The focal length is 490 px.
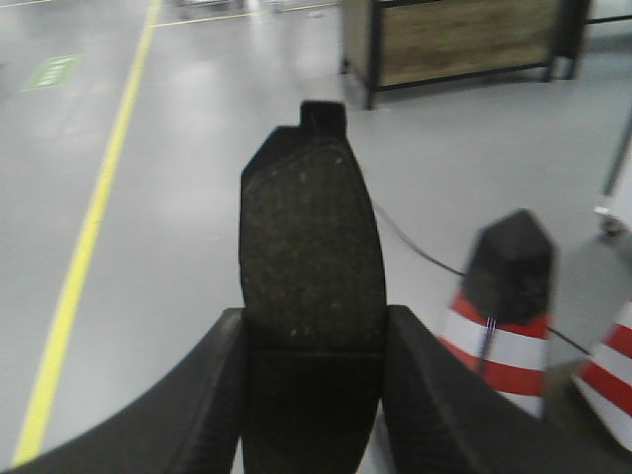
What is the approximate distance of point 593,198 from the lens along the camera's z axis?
6.446ft

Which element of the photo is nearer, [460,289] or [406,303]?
[460,289]

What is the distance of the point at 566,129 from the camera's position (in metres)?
2.46

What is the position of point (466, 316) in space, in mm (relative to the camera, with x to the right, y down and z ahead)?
(274, 173, 887)

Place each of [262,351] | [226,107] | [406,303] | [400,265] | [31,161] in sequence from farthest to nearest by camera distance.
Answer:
[226,107], [31,161], [400,265], [406,303], [262,351]

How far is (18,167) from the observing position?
249.6 cm

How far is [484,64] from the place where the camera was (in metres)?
2.81

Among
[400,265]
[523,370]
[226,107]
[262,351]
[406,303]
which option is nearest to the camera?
[262,351]

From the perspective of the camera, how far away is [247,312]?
12.1 cm

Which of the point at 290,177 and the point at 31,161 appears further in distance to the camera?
the point at 31,161

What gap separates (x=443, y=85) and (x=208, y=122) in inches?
57.35

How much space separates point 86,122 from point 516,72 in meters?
2.67

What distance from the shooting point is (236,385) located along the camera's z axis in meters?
0.11

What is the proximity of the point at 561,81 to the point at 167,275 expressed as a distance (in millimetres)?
2567

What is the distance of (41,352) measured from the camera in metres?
1.49

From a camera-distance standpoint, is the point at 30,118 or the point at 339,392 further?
the point at 30,118

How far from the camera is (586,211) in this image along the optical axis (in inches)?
74.87

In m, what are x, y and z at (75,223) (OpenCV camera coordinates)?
(-1.000, 0.010, 2.041)

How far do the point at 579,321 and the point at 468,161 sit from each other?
3.253ft

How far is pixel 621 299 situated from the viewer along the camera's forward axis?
1523 millimetres

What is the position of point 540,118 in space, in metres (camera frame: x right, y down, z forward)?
(1.186, -0.546, 2.587)

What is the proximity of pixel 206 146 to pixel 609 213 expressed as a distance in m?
1.84

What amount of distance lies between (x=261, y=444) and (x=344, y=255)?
5.6 centimetres
